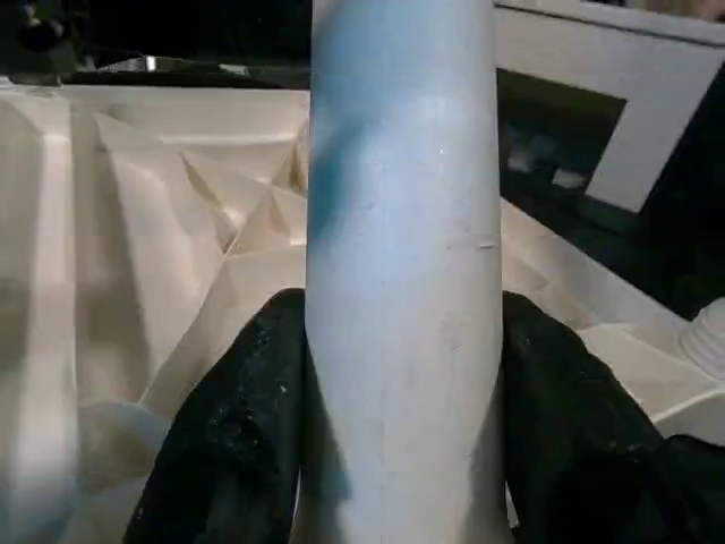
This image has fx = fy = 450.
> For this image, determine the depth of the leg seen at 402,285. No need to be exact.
about 8cm
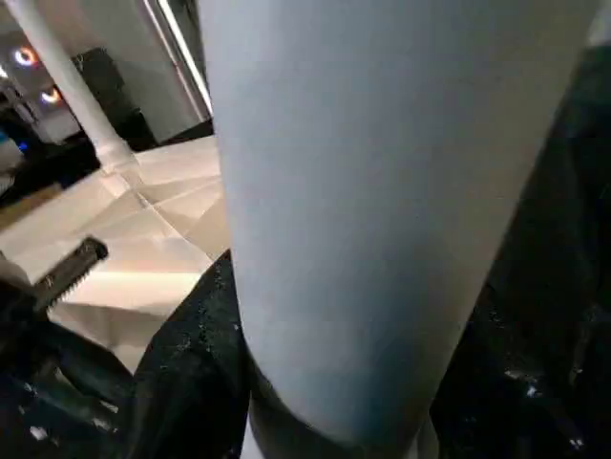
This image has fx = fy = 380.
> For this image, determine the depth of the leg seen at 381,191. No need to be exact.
about 5cm
